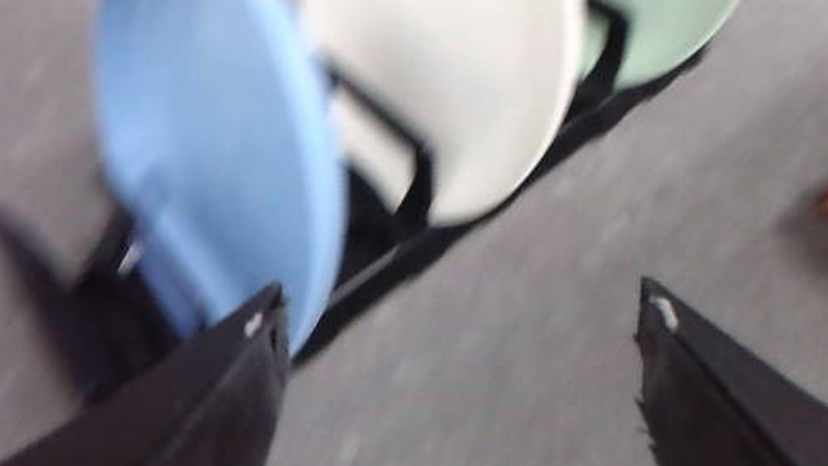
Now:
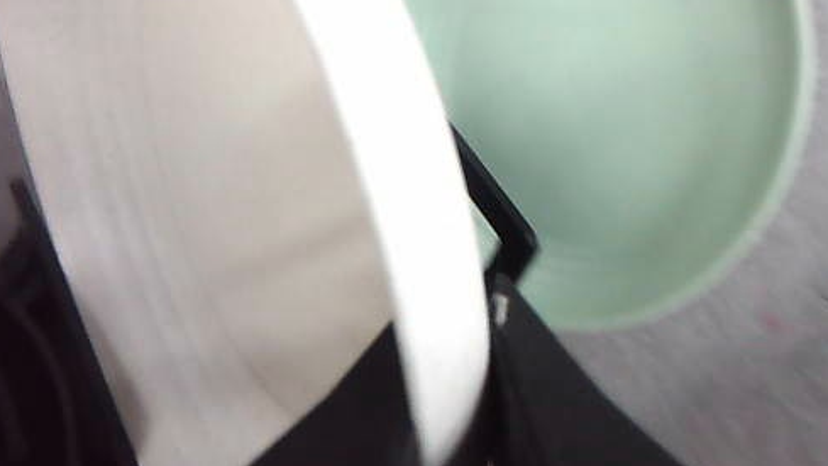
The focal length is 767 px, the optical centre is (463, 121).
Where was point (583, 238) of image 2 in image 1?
[660, 13]
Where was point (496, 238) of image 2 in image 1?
[604, 27]
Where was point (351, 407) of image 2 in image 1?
on the gripper
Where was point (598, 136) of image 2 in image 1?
out of view
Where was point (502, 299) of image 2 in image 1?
on the gripper
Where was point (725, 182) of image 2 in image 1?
out of view
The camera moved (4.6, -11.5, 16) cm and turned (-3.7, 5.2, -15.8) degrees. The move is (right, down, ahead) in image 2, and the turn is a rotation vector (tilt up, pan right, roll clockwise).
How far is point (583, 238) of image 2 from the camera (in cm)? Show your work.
Match in image 1: (660, 13)
Lens distortion: small
With the camera's turn undone = (660, 13) rotated by (3.7, -5.2, 15.8) degrees = (618, 13)
Parallax in y = 13 - 238 = -225 px
Pixels from centre = 13 - 121 = -108 px
Depth = (focal length * move down - pixels from centre * move ahead) / parallax = (767 * (-11.5) - (-108) * 16) / (-225) = (-8820.5 - (-1728)) / (-225) = -7092.5 / (-225) = 31.5 cm
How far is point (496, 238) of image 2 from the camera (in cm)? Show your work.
Match in image 1: (604, 27)
Lens distortion: small
With the camera's turn undone = (604, 27) rotated by (3.7, -5.2, 15.8) degrees = (562, 11)
Parallax in y = 11 - 238 = -227 px
Pixels from centre = 11 - 121 = -110 px
Depth = (focal length * move down - pixels from centre * move ahead) / parallax = (767 * (-11.5) - (-110) * 16) / (-227) = (-8820.5 - (-1760)) / (-227) = -7060.5 / (-227) = 31.1 cm
